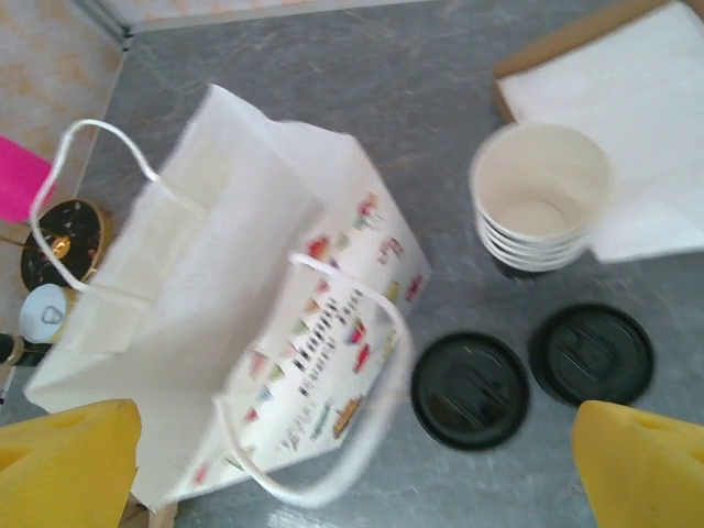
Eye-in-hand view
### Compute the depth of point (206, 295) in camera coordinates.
About 0.34 m from the camera.

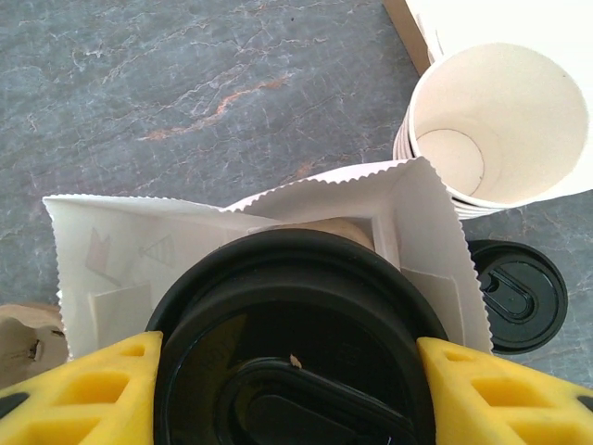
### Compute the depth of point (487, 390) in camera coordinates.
About 0.07 m from the camera.

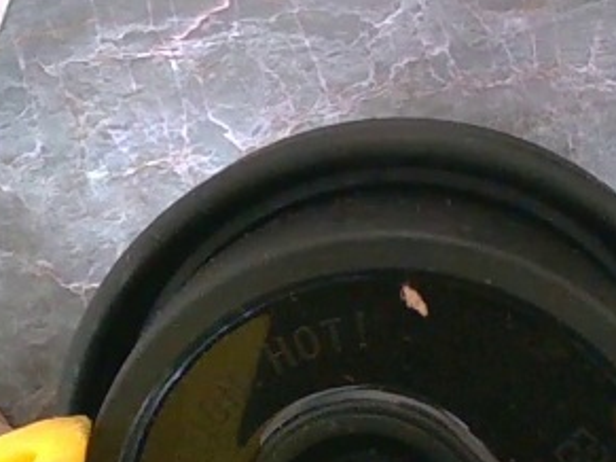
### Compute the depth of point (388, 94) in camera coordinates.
About 0.21 m from the camera.

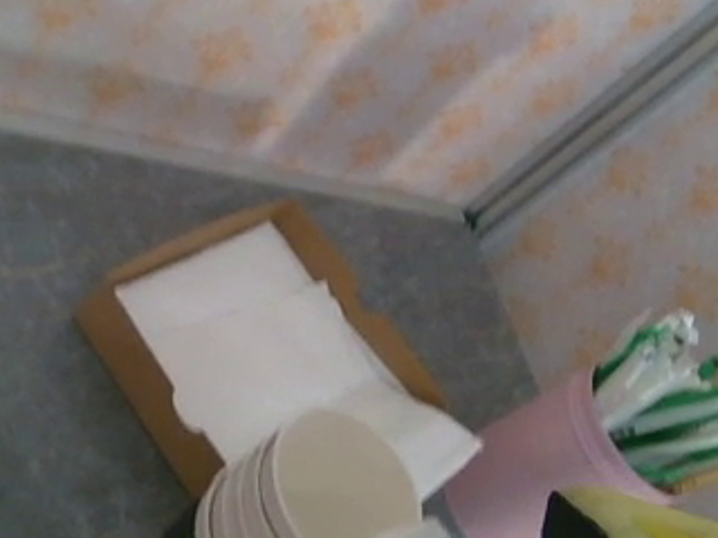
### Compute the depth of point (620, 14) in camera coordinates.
About 0.83 m from the camera.

